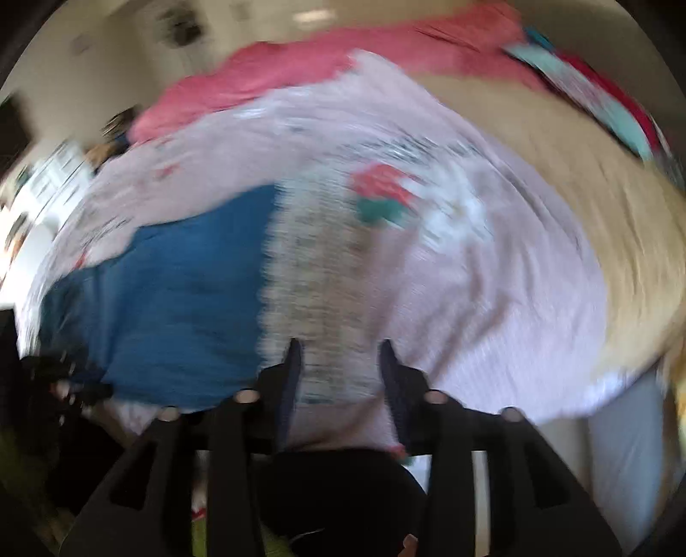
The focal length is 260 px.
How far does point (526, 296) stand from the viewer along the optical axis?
0.15m

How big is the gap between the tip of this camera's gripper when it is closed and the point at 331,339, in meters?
0.04

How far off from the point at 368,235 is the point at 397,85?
1.210 ft

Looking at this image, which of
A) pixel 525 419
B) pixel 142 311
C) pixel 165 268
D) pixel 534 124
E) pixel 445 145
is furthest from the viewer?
pixel 534 124

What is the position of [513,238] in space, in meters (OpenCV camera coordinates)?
(0.143, -0.037, 0.181)

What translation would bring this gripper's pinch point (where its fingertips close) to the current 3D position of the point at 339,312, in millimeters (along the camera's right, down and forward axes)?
(-2, -16, 46)

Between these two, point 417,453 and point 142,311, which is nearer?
point 417,453

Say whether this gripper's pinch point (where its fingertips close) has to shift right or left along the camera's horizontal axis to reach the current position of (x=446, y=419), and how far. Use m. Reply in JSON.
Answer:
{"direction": "right", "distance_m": 0.030}

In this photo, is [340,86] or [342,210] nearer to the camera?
[342,210]

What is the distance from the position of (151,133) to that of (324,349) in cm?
109.8

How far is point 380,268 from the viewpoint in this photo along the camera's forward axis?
0.19 meters

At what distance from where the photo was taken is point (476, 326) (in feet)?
0.51

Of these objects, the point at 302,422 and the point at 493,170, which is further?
the point at 493,170

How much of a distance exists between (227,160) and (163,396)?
372 millimetres

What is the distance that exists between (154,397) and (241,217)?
19.2cm

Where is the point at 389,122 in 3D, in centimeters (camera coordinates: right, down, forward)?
(7.2, -23.8, 33.5)

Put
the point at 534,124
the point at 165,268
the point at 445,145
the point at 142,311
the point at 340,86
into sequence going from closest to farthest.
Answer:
the point at 142,311
the point at 165,268
the point at 445,145
the point at 534,124
the point at 340,86

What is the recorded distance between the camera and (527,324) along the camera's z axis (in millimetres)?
145

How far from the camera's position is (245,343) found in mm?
175

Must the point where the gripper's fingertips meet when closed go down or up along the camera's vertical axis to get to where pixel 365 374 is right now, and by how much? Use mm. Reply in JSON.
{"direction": "down", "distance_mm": 21}

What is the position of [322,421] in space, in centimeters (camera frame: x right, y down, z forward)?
(-1.2, 9.2, 15.6)

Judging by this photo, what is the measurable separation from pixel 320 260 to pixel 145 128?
108.3 cm

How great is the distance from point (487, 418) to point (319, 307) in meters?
0.13

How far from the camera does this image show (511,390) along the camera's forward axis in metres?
0.13

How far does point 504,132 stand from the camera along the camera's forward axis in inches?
12.27

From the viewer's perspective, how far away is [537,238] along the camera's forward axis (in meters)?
0.17

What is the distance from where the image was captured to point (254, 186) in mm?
312
